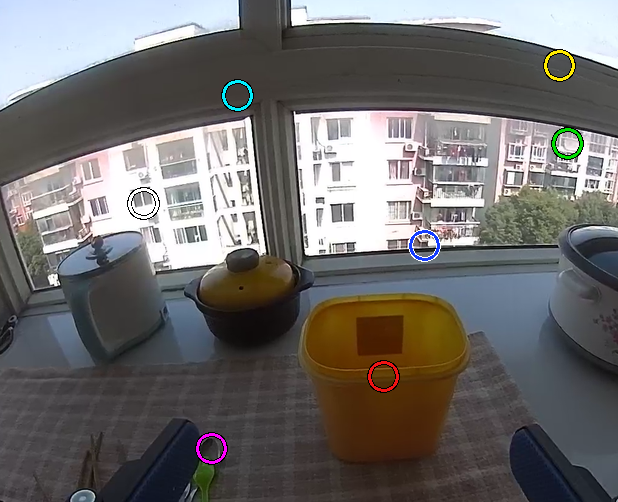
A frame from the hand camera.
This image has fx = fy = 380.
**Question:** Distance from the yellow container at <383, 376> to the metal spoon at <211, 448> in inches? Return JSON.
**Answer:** {"result_in": 8.8}

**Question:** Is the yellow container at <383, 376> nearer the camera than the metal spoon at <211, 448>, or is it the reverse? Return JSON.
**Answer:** {"result": "yellow container"}

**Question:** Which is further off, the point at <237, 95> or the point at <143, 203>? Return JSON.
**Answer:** {"result": "point at <143, 203>"}

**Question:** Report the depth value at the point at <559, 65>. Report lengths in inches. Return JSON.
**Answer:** {"result_in": 21.4}

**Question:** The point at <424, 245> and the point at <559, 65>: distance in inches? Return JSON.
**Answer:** {"result_in": 18.8}

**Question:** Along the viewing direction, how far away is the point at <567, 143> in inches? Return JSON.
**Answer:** {"result_in": 24.8}

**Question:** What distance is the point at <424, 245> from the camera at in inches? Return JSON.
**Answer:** {"result_in": 28.9}

